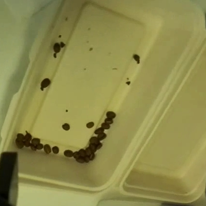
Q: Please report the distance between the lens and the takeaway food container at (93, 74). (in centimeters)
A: Looking through the camera, the takeaway food container at (93, 74) is about 39.8 centimeters away.
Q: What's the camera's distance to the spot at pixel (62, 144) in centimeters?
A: The camera sees the spot at pixel (62, 144) at a depth of 42.5 centimeters.
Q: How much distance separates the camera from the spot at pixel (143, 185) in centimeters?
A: The estimated depth of the spot at pixel (143, 185) from the camera is 47.3 centimeters.
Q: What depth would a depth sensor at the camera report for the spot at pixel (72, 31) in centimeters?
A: The distance between the camera and the spot at pixel (72, 31) comes out to 37.0 centimeters.
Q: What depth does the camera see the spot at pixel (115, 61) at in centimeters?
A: The distance between the camera and the spot at pixel (115, 61) comes out to 40.2 centimeters.
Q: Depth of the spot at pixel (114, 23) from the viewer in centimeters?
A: The camera is separated from the spot at pixel (114, 23) by 38.4 centimeters.
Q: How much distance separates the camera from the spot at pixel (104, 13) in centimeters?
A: In this image, the depth of the spot at pixel (104, 13) is roughly 37.5 centimeters.
